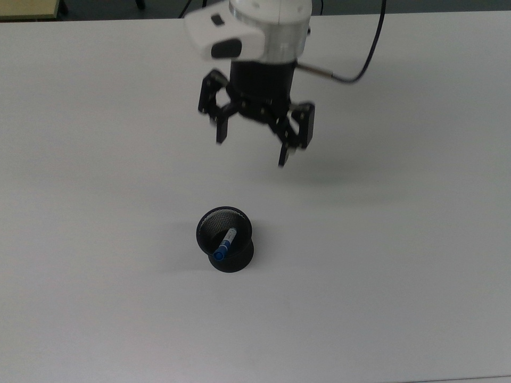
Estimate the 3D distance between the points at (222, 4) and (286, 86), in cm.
11.3
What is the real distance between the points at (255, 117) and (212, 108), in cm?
6.5
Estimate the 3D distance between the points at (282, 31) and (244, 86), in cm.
8.8
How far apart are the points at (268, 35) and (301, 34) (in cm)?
4.0
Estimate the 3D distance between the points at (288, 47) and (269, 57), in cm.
2.3
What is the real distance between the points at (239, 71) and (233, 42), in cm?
5.7
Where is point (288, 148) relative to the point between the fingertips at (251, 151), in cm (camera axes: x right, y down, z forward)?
5.3, 0.0, -4.1
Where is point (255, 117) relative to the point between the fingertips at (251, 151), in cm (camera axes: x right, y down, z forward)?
1.2, -3.8, -5.7
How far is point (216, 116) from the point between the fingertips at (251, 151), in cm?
7.1
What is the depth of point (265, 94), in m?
0.543
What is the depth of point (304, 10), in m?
0.483
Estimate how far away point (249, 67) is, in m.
0.521
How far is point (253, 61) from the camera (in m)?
0.521
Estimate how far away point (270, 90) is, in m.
0.541
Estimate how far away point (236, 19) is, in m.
0.480
